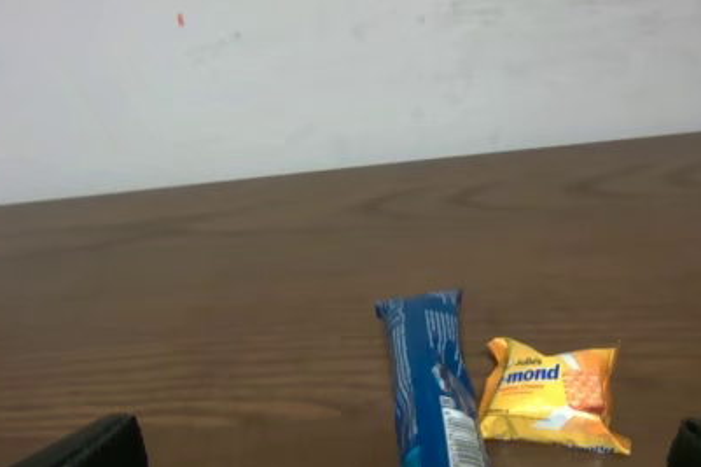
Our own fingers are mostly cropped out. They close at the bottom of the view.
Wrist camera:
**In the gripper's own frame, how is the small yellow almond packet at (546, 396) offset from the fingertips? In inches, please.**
2.8 inches right, 4.6 inches down, 5.8 inches forward.

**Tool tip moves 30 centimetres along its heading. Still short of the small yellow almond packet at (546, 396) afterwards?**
Nope.

